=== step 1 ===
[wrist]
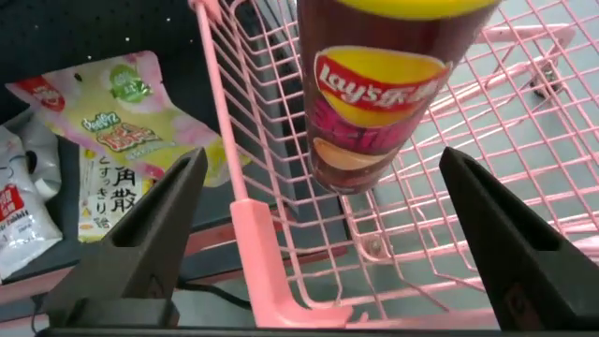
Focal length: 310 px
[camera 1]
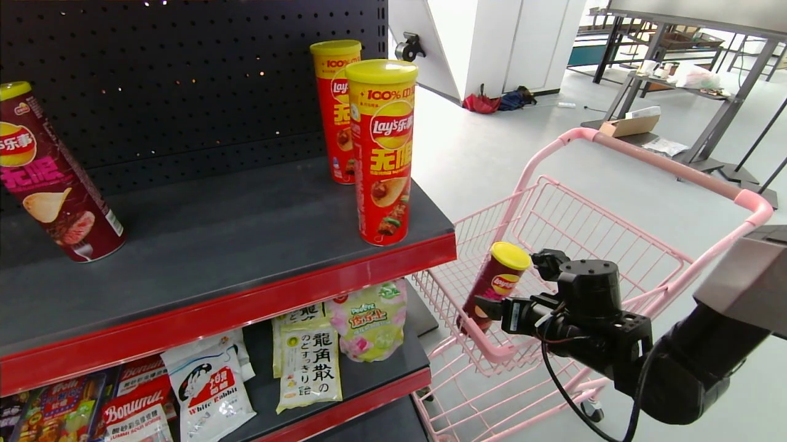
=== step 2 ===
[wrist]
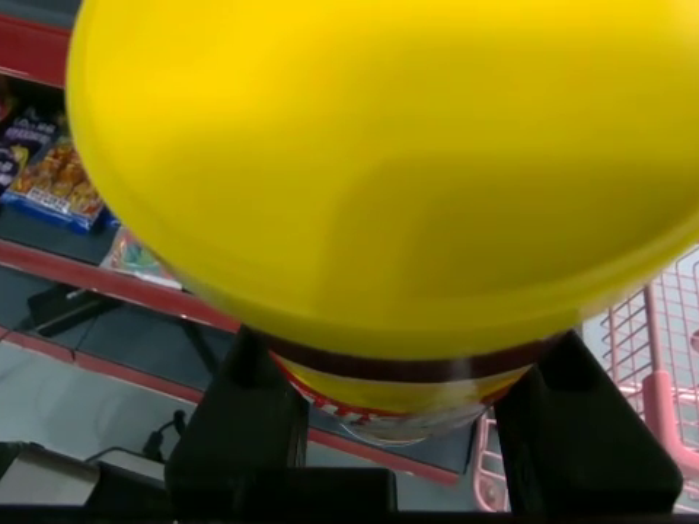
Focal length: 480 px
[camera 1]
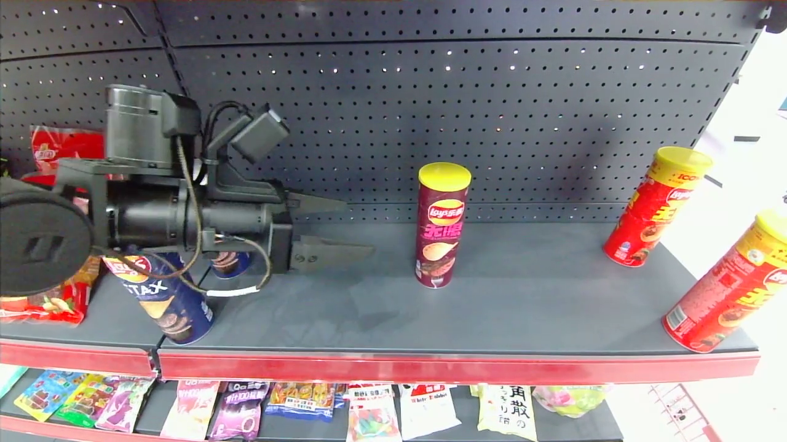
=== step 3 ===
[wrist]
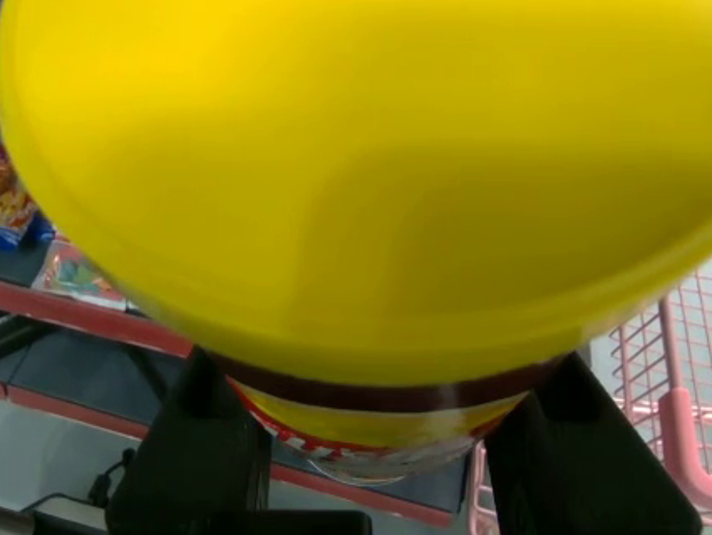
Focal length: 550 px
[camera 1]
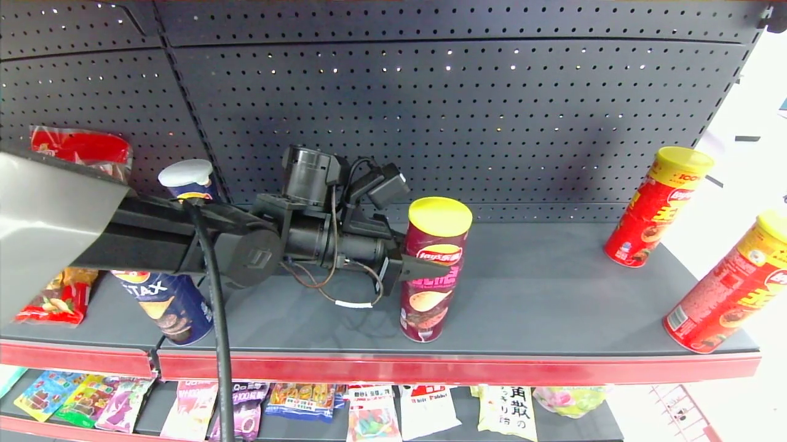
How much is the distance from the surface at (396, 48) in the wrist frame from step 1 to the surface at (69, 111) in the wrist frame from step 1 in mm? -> ~328 millimeters
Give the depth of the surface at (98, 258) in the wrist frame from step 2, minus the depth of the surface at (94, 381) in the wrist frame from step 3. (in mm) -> -309 millimeters
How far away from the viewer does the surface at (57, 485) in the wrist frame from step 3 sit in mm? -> ~1027 millimeters
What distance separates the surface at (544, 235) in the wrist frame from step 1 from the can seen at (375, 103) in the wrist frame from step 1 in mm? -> ~64 millimeters
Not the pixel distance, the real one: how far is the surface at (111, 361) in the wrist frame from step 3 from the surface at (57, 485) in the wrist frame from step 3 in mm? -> ~263 millimeters
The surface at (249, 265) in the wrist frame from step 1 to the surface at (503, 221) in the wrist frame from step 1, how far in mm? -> ~110 millimeters
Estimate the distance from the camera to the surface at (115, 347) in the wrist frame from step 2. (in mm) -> ~1055 millimeters
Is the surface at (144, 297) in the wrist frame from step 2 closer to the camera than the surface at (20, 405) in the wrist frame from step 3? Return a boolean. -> True
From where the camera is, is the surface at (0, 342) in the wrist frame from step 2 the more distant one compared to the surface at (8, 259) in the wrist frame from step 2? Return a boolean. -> True
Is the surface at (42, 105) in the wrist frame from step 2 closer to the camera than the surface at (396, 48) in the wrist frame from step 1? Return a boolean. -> False
